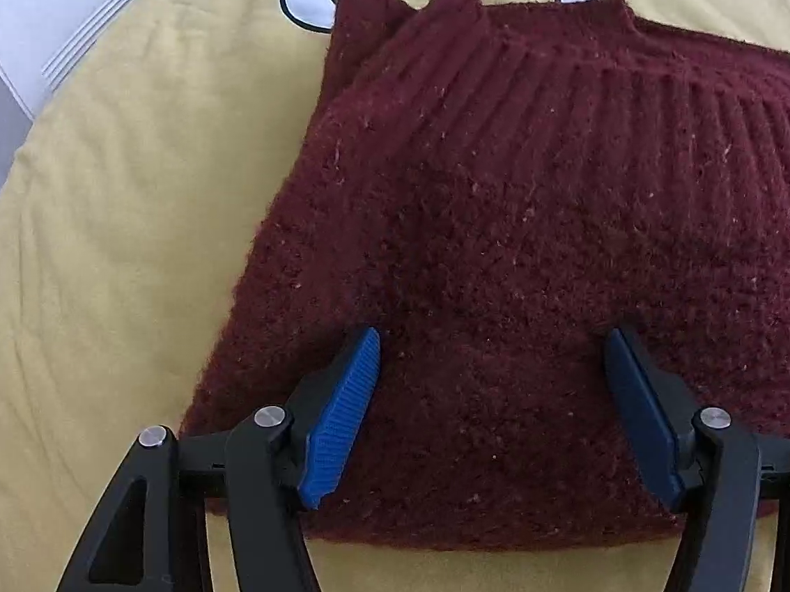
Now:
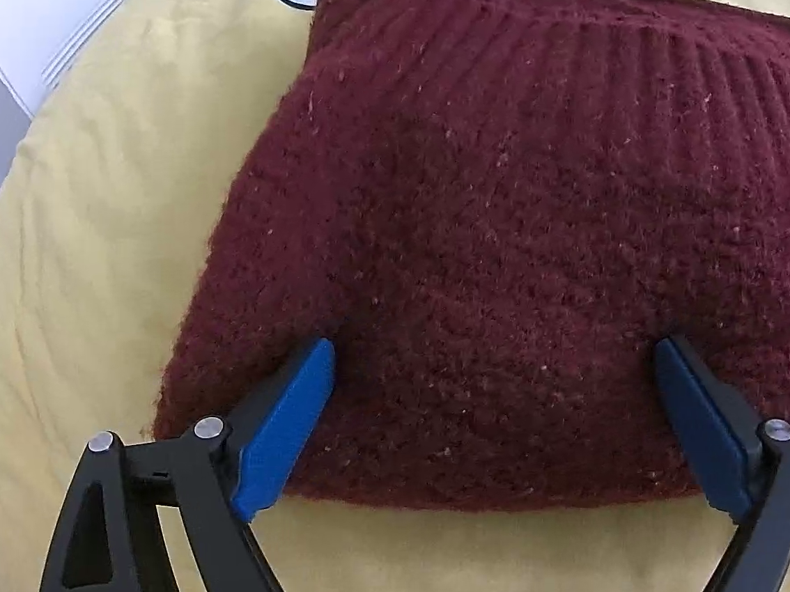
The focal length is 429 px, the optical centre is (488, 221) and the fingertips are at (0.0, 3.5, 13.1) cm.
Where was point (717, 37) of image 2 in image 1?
[735, 83]
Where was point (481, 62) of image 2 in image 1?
[505, 109]
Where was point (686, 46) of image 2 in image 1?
[706, 95]
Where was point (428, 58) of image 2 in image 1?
[451, 104]
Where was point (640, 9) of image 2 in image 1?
[660, 49]
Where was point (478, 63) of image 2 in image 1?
[502, 110]
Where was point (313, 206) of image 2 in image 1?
[341, 261]
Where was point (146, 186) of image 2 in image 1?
[151, 208]
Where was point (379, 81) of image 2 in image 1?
[404, 128]
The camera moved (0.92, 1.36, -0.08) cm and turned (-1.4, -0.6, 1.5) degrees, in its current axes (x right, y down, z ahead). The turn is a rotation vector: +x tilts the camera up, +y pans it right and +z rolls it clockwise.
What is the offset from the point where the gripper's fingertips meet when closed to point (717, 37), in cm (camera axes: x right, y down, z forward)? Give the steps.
Same point in image 1: (735, 83)
Lens distortion: too large to triangulate
Estimated depth ~ 16.6 cm
Right of the camera ~ 10.7 cm
Down from the camera ~ -8.6 cm
From the fingertips = (right, down, depth) - fingertips = (10.7, -8.6, 16.6) - (0.0, 3.5, 13.1) = (10.7, -12.1, 3.5) cm
Between the fingers? no
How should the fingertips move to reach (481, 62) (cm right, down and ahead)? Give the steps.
Same point in image 1: (505, 109)
Lens distortion: too large to triangulate
Estimated depth ~ 14.8 cm
Right of the camera ~ -0.2 cm
Down from the camera ~ -5.8 cm
From the fingertips = (right, down, depth) - fingertips = (-0.2, -5.8, 14.8) - (0.0, 3.5, 13.1) = (-0.2, -9.3, 1.7) cm
Between the fingers? no
